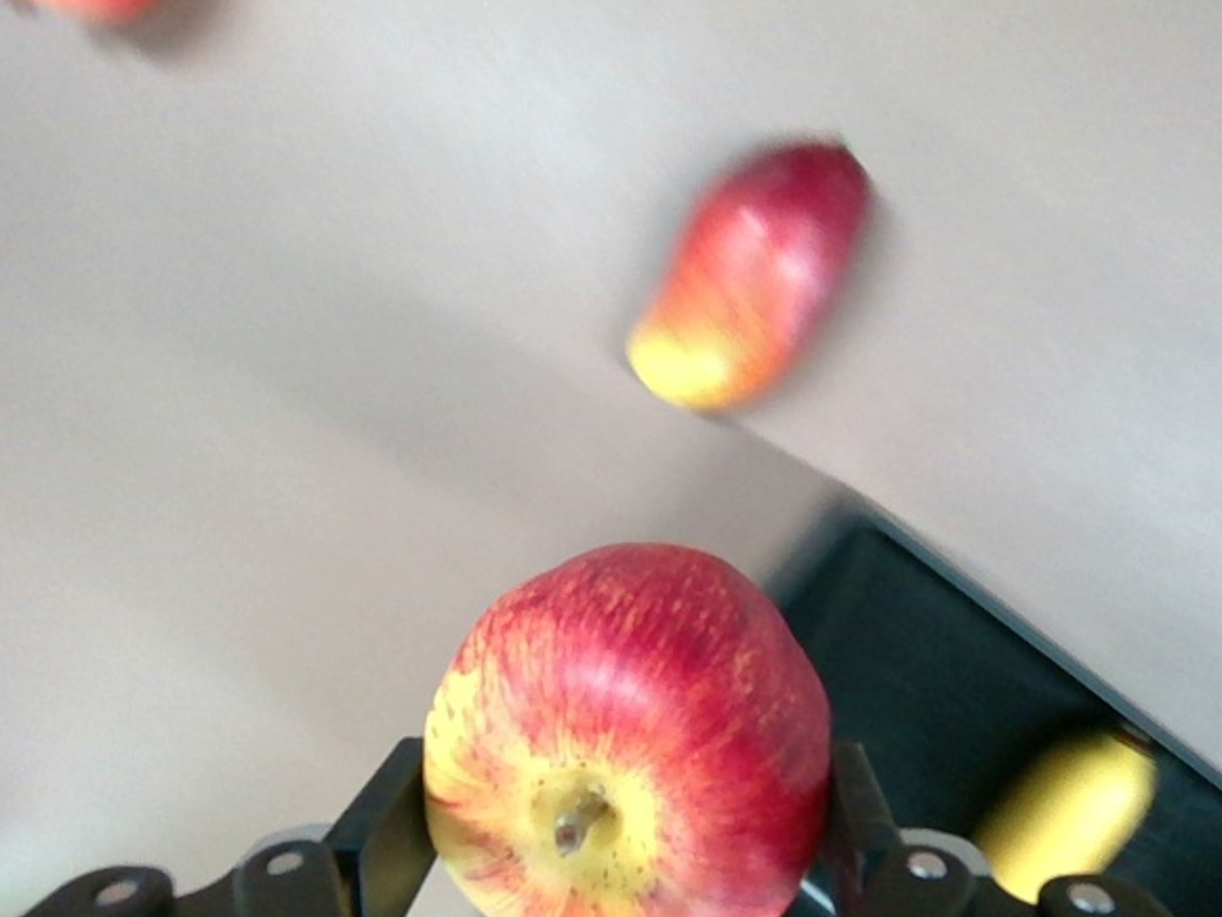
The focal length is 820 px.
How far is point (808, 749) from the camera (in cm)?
13.4
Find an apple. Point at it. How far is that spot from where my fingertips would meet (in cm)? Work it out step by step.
Where the fingertips would meet: pixel (628, 798), depth ≈ 16.4 cm
Apple: pixel (627, 724), depth ≈ 12.6 cm
Forward = object depth - fingertip depth = 12.6 - 16.4 = -3.8 cm
Right of the fingertips ≈ 0.2 cm
Down from the fingertips ≈ -2.6 cm
Total distance = sqrt(forward^2 + right^2 + down^2) = sqrt((-3.8)^2 + 0.2^2 + (-2.6)^2) = 4.6 cm
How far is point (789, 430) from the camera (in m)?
0.374
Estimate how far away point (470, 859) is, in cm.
13.5
